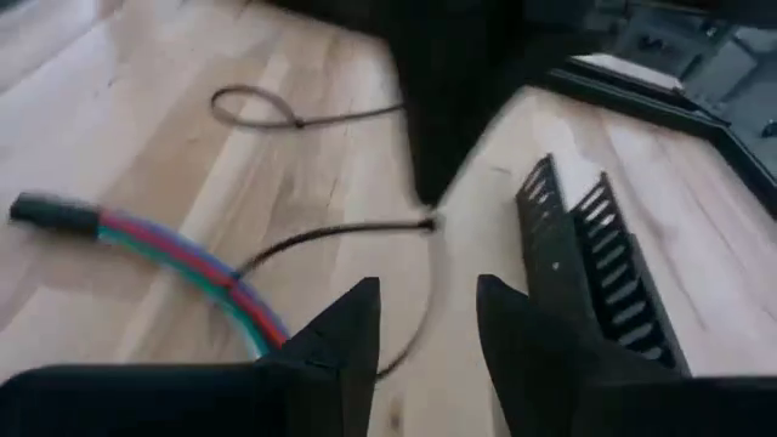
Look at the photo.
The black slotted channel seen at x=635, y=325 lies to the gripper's right.
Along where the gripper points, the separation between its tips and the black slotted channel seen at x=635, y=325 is 3.7 in.
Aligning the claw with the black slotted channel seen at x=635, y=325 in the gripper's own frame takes 5.1 in right and 3.2 in down.
